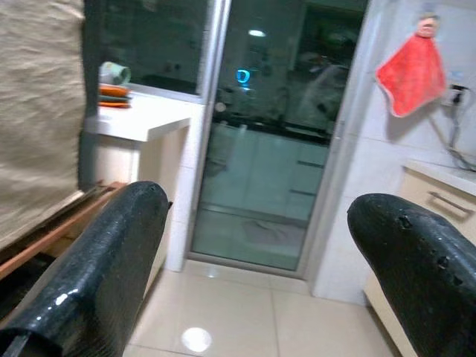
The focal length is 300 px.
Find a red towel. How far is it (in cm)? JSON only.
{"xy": [413, 71], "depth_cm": 95.9}
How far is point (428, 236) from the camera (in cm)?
6.8
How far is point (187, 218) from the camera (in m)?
1.294
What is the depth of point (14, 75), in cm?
41.0
